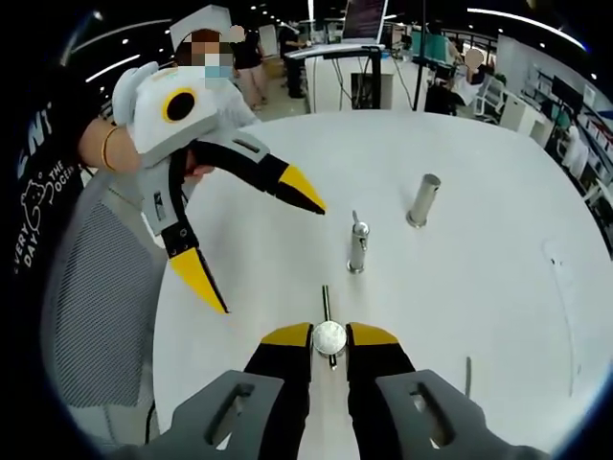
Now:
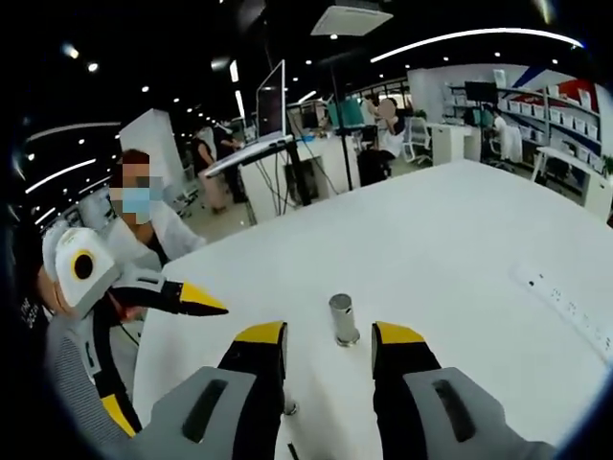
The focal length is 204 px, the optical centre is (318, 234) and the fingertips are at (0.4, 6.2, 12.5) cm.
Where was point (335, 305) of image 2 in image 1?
[427, 180]
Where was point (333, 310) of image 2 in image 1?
[423, 184]
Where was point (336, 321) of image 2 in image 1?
[419, 196]
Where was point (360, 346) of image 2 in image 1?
[425, 232]
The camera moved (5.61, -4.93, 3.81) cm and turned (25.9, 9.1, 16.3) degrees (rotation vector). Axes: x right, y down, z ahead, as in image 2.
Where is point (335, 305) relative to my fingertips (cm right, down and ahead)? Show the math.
In image 1: (427, 180)
Lens distortion: too large to triangulate
Depth ≈ 15.9 cm
Right of the camera ≈ 1.4 cm
Down from the camera ≈ 5.8 cm
From the fingertips = (right, down, depth) - fingertips = (1.4, 5.8, 15.9) - (0.4, 6.2, 12.5) = (1.0, -0.4, 3.4) cm
Between the fingers? no
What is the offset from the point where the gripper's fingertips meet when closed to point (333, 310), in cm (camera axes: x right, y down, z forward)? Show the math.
In image 1: (423, 184)
Lens distortion: too large to triangulate
Depth ≈ 15.8 cm
Right of the camera ≈ 1.2 cm
Down from the camera ≈ 6.3 cm
From the fingertips = (right, down, depth) - fingertips = (1.2, 6.3, 15.8) - (0.4, 6.2, 12.5) = (0.8, 0.1, 3.3) cm
Between the fingers? no
